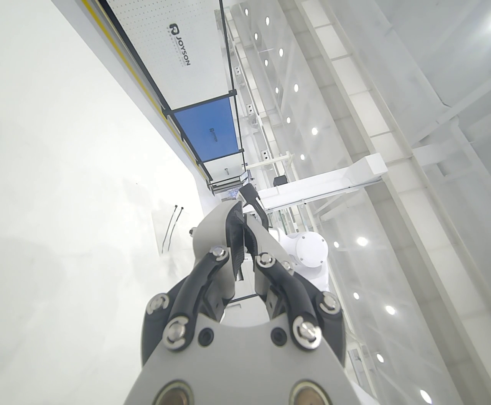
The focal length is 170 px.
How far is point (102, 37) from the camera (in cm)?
122.0
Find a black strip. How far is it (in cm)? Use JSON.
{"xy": [231, 93], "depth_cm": 206.3}
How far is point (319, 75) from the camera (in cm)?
354.8
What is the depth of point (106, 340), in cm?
18.3
